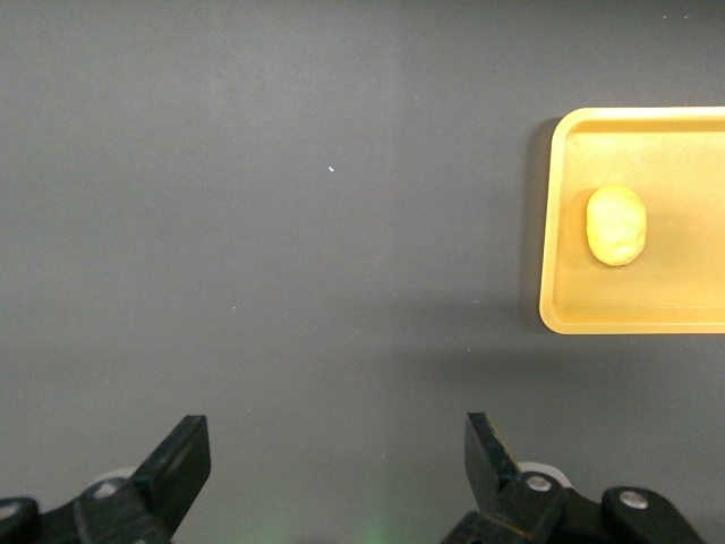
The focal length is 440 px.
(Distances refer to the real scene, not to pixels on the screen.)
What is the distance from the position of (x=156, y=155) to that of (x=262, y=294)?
0.21 metres

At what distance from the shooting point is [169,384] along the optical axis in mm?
591

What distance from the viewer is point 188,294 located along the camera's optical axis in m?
0.56

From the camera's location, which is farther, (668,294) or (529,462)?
(529,462)

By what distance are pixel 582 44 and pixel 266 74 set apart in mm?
364

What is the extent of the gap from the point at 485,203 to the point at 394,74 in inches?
7.31

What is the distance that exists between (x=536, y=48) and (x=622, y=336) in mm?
373

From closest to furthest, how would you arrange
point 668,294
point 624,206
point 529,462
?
point 624,206 → point 668,294 → point 529,462

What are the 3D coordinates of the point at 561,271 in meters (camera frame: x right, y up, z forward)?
(0.245, 0.007, 0.548)

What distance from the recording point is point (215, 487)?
623mm

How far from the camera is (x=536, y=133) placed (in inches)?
20.37

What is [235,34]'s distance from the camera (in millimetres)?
498

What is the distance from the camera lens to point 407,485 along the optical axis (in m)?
0.62

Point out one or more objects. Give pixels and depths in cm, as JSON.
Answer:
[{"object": "tray", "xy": [552, 227], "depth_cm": 51.4}, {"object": "potato", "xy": [617, 224], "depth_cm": 48.2}]

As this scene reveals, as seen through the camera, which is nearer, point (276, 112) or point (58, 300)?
point (276, 112)

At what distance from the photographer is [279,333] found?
574 mm

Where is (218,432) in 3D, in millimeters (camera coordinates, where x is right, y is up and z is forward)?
(-205, -215, 605)

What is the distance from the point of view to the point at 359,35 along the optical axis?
49.7 cm
